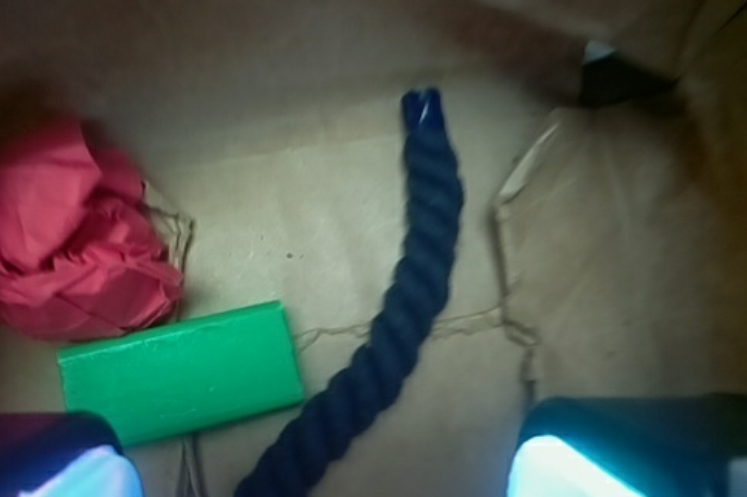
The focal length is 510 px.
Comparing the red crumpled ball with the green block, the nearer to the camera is the red crumpled ball.
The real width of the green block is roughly 3.0 cm.
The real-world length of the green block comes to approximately 6.2 cm.
